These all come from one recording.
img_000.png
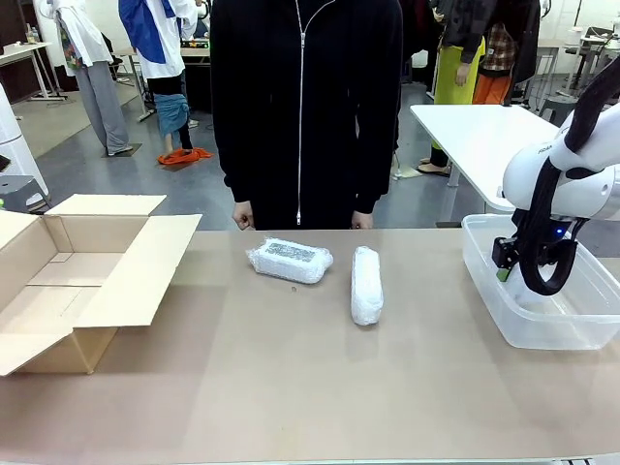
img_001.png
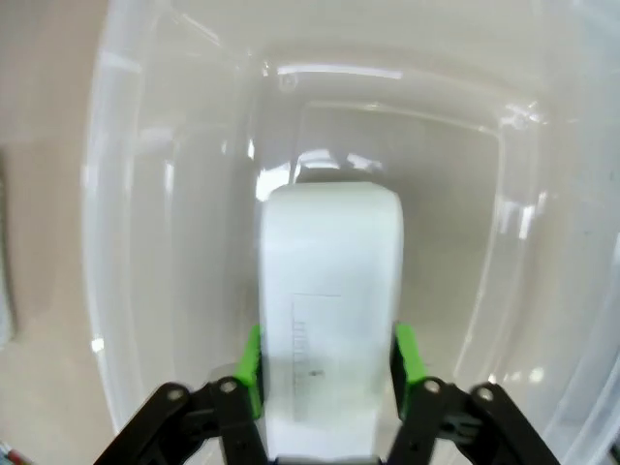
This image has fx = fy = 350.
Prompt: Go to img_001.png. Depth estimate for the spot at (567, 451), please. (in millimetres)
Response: approx. 213 millimeters

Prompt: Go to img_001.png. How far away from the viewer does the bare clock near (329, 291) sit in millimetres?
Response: approx. 122 millimeters

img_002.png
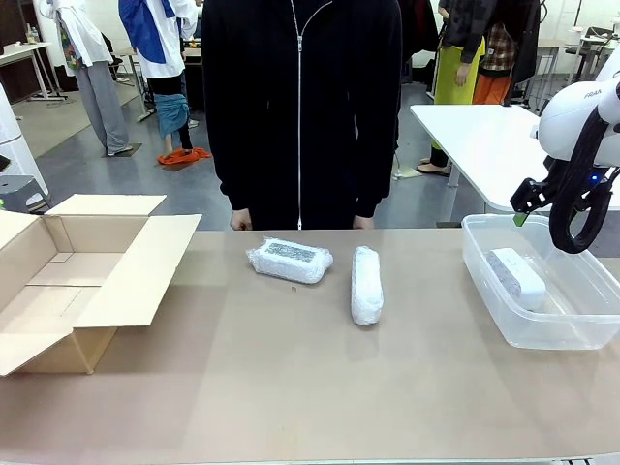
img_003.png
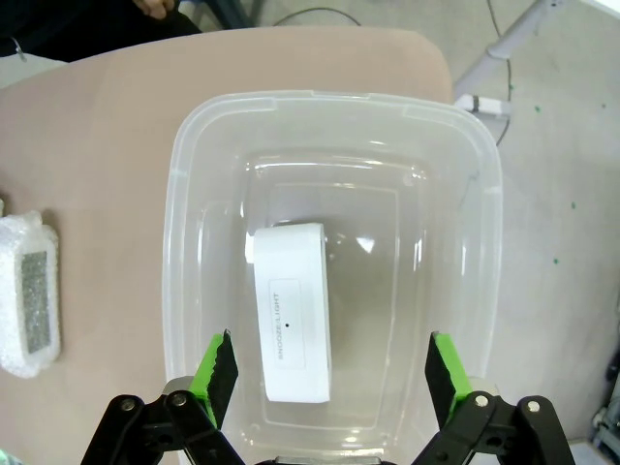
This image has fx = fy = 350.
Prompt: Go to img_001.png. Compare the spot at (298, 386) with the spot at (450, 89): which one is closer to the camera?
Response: the spot at (298, 386)

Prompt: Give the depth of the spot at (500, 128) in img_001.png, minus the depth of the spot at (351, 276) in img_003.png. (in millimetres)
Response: -140 millimeters

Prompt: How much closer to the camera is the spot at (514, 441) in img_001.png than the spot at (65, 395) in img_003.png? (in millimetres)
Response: 269 millimeters

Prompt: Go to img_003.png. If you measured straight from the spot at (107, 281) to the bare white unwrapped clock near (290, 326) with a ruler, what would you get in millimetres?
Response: approx. 215 millimeters

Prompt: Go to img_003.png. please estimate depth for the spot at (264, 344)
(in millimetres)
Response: approx. 241 millimeters

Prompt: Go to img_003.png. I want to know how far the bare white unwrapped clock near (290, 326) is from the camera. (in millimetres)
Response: approx. 238 millimeters

